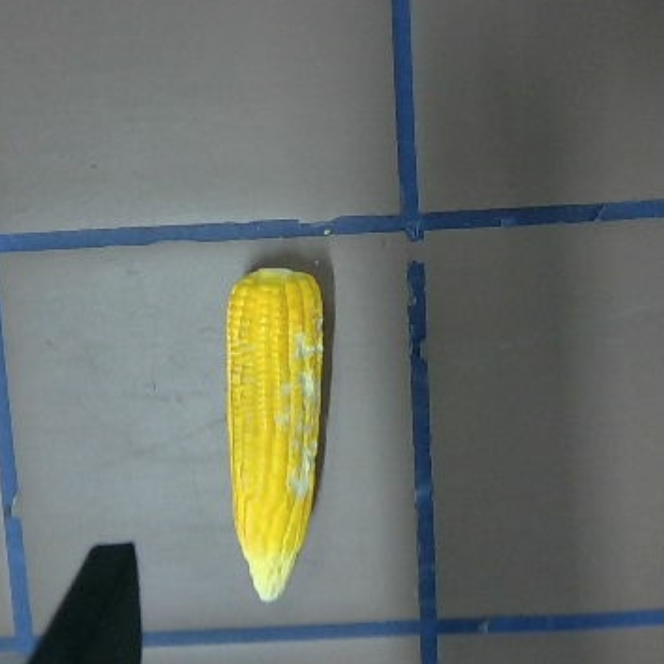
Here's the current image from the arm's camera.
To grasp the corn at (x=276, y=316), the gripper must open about 47 mm.
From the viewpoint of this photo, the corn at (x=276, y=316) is 443 mm away.
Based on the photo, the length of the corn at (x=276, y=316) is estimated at 182 mm.
